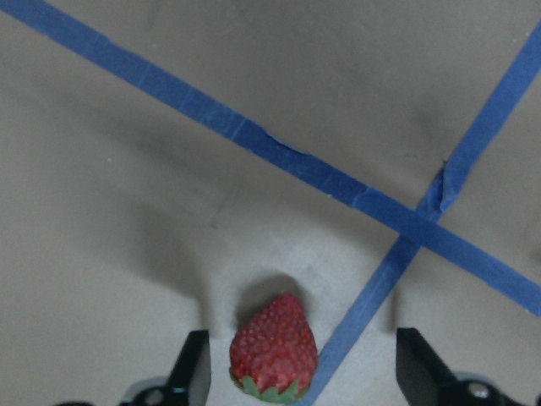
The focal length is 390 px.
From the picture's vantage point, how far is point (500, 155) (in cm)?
14.4

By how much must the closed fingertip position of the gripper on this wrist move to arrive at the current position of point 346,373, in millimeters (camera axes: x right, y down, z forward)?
(19, 13, 3)

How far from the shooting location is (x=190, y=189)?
14.6 centimetres

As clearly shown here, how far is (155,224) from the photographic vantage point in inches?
5.86

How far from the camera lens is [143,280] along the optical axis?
0.505ft

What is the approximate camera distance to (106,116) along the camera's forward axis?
14.0 cm

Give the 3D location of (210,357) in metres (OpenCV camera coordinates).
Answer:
(-0.023, 0.058, 0.148)

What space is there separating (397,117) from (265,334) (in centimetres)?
9.0

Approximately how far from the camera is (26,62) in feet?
0.444

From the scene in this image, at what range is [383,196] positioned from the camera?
0.147 m

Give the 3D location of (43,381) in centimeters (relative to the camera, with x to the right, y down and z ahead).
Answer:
(-9.6, 7.4, 16.4)

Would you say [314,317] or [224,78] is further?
[314,317]

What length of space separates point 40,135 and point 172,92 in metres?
0.050

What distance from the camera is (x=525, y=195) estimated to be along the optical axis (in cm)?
14.7

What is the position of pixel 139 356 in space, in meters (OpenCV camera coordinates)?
(-0.054, 0.063, 0.161)

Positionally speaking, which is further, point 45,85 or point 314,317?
point 314,317

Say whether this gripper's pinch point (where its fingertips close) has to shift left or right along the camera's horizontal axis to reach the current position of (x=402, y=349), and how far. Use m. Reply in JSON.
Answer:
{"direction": "right", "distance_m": 0.037}

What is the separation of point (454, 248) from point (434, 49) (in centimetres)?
7.4

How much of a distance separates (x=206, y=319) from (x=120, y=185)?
0.062 meters

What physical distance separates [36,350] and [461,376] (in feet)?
0.580

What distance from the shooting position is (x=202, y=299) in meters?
0.156

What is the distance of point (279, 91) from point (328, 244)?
2.34 inches

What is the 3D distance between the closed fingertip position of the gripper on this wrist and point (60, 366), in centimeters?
10.0
